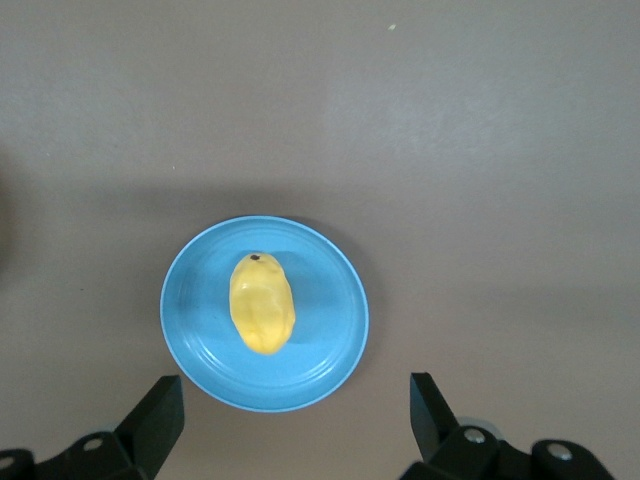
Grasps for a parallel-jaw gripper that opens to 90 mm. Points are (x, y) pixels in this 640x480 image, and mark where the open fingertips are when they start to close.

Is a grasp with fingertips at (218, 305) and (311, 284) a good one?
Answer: Yes

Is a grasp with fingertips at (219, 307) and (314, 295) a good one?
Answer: Yes

